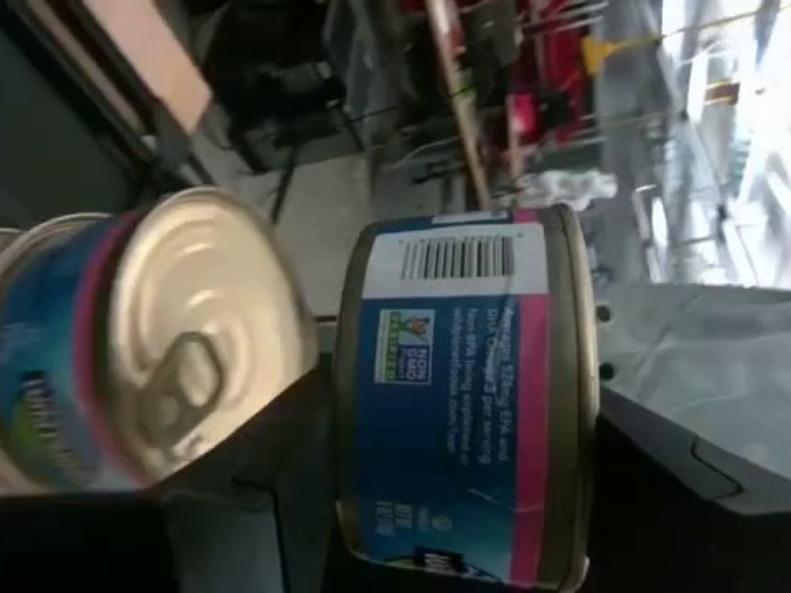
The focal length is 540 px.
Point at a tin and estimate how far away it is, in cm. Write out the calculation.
Position in the image: (467, 359)
Opposite edges: (338, 398), (597, 398)
Apparent size = 597 - 338 = 259 px
Physical size: about 4.1 cm
Depth = focal length * physical size / apparent size = 540 * 4.1 / 259 = 8.5 cm
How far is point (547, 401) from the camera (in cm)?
8.1
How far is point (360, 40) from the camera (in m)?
2.15
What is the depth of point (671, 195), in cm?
409.5
